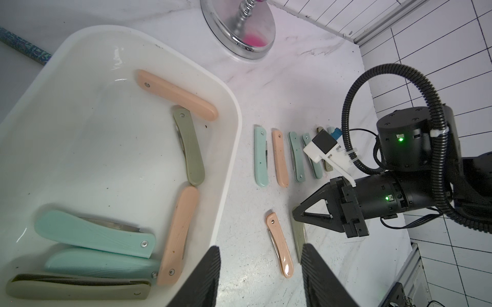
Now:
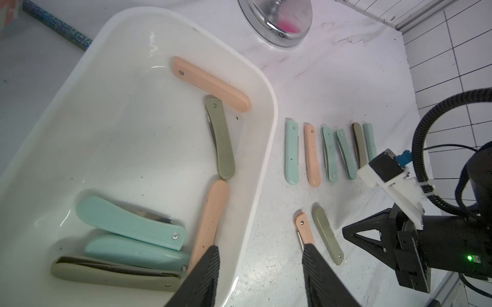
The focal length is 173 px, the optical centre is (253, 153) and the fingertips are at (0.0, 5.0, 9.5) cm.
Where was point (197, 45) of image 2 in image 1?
[161, 60]
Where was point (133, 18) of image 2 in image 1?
[94, 35]
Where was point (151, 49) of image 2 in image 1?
[115, 63]
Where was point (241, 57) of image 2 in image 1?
[204, 71]
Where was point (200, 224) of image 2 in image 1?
[170, 230]
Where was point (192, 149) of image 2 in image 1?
[161, 157]
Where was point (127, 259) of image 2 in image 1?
[93, 271]
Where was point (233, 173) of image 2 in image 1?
[202, 179]
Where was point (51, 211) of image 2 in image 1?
[5, 229]
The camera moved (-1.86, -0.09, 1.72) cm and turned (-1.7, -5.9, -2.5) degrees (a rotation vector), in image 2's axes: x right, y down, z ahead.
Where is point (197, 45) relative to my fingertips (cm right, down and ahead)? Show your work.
Same point in image 1: (161, 60)
Lens distortion: small
Corrected for the turn = (161, 60) rotated by (1.7, 5.9, 2.5) degrees = (185, 54)
Parallax in x = 185 − 197 = -12 px
Pixels from centre = 185 − 253 = -68 px
Depth = (focal length × move right − pixels from centre × move ahead) ÷ parallax = (173 × (-1.86) − (-68) × 1.72) ÷ (-12) = (-321.78 − (-116.96)) ÷ (-12) = -204.82 ÷ (-12) = 17.1 cm
Right of the camera ≈ -5.6 cm
Down from the camera ≈ -10.0 cm
Offset = (right, down, depth) − fingertips = (-5.6, -10.0, 17.1) − (0.0, 5.0, 9.5) = (-5.6, -15.0, 7.6) cm
Is that point where the fingertips would close? no
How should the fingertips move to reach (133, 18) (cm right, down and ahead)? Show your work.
Same point in image 1: (94, 35)
Lens distortion: small
Corrected for the turn = (94, 35) rotated by (1.7, 5.9, 2.5) degrees = (126, 31)
Parallax in y = 31 − 18 = 13 px
Pixels from centre = 31 − 153 = -122 px
Depth = (focal length × move down − pixels from centre × move ahead) ÷ parallax = (173 × (-0.09) − (-122) × 1.72) ÷ 13 = (-15.57 − (-209.84)) ÷ 13 = 194.27 ÷ 13 = 14.9 cm
Right of the camera ≈ -10.4 cm
Down from the camera ≈ -11.0 cm
Offset = (right, down, depth) − fingertips = (-10.4, -11.0, 14.9) − (0.0, 5.0, 9.5) = (-10.4, -16.0, 5.4) cm
Is that point where the fingertips would close? no
